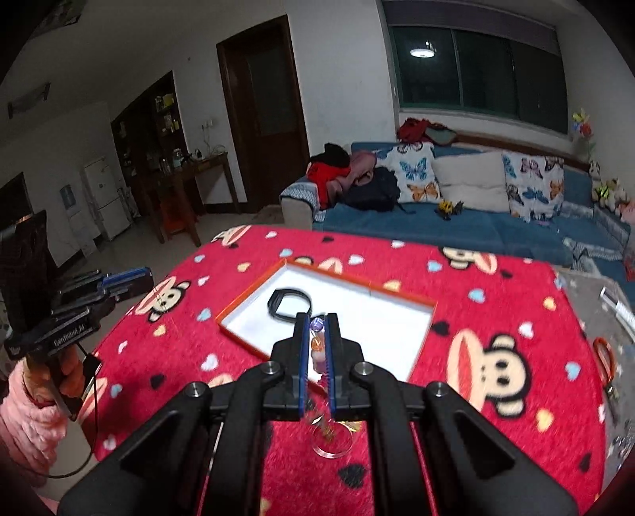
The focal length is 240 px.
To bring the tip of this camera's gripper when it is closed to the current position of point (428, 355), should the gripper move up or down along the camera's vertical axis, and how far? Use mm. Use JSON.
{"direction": "down", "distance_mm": 99}

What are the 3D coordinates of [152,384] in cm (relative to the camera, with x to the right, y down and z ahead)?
(-27.0, 20.4, 28.8)

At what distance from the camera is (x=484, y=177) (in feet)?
4.484

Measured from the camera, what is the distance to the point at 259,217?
2622 mm

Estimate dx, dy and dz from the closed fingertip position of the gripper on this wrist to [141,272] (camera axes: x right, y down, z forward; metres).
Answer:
(-0.159, -0.024, 0.046)

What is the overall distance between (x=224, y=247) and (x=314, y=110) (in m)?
1.773

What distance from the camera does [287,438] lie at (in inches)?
8.87

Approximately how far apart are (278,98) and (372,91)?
3.361 feet

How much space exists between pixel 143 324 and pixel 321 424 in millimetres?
418

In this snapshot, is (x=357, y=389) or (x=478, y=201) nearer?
(x=357, y=389)

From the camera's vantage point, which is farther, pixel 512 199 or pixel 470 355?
pixel 512 199

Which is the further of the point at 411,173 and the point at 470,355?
the point at 411,173

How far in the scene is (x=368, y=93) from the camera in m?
1.623

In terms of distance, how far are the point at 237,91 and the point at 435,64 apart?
2095 millimetres

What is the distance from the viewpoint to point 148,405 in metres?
0.253

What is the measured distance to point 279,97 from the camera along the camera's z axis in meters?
2.078

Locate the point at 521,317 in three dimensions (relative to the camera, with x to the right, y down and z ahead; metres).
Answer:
(0.342, 0.099, 0.294)

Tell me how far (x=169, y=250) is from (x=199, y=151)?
3.789ft

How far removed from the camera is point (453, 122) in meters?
1.827

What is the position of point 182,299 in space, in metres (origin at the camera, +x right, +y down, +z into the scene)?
(-0.297, 0.089, 0.469)

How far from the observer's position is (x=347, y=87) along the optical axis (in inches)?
64.91

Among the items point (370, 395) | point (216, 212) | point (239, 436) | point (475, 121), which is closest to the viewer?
point (239, 436)

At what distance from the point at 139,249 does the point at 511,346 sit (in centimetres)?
348.5

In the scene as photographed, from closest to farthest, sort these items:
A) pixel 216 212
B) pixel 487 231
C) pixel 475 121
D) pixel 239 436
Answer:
1. pixel 239 436
2. pixel 487 231
3. pixel 475 121
4. pixel 216 212

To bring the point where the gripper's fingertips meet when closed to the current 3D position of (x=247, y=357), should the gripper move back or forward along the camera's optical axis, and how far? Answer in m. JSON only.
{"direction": "forward", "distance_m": 0.205}

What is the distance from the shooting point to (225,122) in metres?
2.207

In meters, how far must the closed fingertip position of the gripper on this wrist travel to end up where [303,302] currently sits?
0.291
